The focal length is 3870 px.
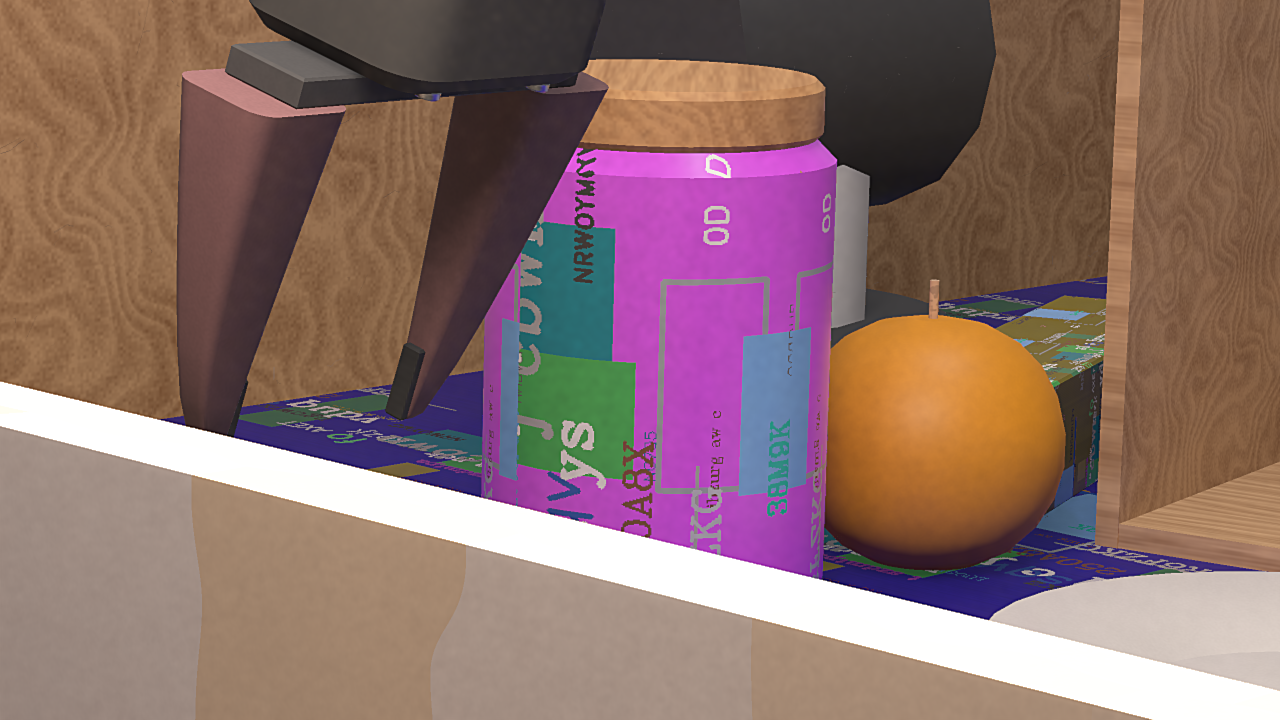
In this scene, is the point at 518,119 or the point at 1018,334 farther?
the point at 1018,334

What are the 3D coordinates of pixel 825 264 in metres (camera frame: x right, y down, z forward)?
(0.046, -0.024, 0.955)

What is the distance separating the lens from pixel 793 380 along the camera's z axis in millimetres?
947

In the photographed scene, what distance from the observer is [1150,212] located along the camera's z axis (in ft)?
3.485

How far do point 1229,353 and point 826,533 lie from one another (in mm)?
135

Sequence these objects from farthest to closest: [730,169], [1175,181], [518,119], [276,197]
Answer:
1. [1175,181]
2. [730,169]
3. [518,119]
4. [276,197]

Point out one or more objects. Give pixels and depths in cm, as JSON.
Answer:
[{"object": "jar", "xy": [676, 319], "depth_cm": 92.9}]

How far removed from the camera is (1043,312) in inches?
48.34

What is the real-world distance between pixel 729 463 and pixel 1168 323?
193 millimetres

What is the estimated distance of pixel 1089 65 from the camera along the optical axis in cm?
173.9

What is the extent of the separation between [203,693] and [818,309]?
448 millimetres

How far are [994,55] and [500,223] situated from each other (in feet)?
1.585

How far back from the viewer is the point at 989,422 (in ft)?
3.294

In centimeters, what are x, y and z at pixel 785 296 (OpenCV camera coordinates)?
(3.5, -1.5, 94.0)

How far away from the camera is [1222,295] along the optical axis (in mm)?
1110

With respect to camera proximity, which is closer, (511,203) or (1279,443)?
(511,203)

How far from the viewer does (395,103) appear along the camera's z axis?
1442mm

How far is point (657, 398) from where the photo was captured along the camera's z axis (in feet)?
3.057
